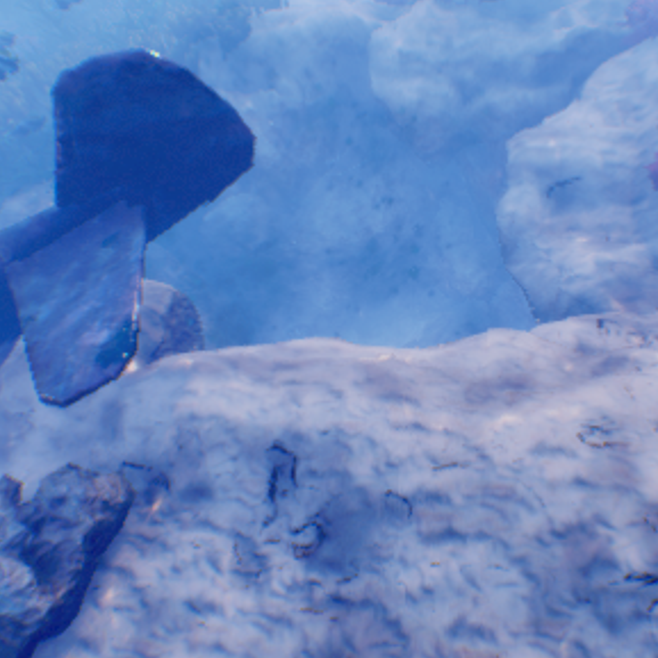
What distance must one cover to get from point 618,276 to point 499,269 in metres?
7.02

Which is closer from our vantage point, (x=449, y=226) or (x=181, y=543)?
(x=181, y=543)

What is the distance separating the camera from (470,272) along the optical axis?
15668 millimetres

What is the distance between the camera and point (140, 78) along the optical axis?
277 inches

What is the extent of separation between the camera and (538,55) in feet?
43.3

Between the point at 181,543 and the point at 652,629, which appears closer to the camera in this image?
the point at 652,629

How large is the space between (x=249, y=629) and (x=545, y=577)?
2.37m

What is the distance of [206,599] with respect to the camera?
20.3ft

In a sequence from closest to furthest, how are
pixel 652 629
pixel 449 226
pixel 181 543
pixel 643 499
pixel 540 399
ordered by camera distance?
1. pixel 652 629
2. pixel 643 499
3. pixel 540 399
4. pixel 181 543
5. pixel 449 226

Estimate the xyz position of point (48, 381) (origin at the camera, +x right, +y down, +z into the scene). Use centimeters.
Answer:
(-229, 41, 639)

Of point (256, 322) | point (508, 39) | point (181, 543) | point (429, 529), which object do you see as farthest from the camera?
point (256, 322)

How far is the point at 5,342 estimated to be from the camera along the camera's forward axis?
875 cm

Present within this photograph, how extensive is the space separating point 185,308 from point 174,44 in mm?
8442

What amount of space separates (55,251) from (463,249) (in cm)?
1009

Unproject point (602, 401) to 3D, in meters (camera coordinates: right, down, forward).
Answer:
(2.24, 0.58, 5.77)

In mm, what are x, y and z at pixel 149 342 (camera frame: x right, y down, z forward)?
(-2023, 126, 8695)

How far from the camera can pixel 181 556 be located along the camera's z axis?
6448 millimetres

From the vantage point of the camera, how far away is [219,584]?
6230 millimetres

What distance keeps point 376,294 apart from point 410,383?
1091cm

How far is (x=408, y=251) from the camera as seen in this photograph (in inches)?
666

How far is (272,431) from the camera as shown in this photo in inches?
261

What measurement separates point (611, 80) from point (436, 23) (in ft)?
13.4
